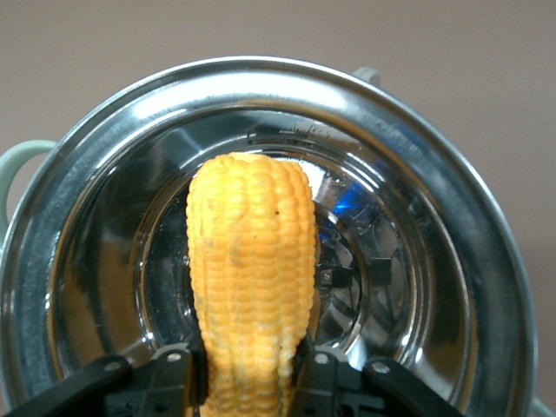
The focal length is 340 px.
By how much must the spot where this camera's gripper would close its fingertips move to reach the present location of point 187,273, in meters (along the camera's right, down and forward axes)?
(-0.053, -0.016, 0.068)

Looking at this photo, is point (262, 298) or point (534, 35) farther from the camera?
point (534, 35)

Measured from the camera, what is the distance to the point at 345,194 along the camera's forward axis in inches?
7.23

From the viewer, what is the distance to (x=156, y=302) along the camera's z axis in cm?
22.8

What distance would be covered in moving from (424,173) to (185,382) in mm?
122

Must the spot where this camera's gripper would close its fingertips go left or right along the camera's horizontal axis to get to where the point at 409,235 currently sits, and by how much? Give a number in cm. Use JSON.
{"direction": "right", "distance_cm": 7.8}

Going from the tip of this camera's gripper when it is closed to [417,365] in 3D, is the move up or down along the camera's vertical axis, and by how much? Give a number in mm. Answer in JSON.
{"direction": "down", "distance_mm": 22}

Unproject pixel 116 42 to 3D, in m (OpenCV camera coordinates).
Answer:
(-0.152, -0.156, 0.309)

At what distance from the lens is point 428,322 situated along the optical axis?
0.173 meters

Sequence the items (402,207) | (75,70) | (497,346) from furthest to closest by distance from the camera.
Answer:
1. (75,70)
2. (402,207)
3. (497,346)

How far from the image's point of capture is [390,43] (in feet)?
0.872

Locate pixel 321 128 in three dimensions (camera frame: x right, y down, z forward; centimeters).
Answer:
(1.9, -3.8, 15.8)

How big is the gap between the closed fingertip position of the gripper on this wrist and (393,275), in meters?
0.081

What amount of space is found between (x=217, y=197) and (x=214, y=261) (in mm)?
22

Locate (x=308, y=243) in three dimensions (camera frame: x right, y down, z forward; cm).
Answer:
(1.0, 1.2, 12.2)

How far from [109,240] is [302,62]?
14.5 cm

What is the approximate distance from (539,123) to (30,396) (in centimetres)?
35.9

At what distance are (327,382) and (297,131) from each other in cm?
11.3

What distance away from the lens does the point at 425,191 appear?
0.147 meters

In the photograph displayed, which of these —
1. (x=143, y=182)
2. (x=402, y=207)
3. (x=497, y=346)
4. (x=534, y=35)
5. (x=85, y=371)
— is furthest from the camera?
(x=534, y=35)

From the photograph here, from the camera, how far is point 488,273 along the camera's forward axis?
0.138 m

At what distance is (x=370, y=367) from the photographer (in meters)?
0.111

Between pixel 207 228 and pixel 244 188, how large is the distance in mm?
18

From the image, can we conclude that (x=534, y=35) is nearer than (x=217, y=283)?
No

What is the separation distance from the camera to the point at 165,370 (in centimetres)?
11.0

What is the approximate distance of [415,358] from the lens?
17.8 cm

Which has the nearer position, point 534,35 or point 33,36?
point 534,35
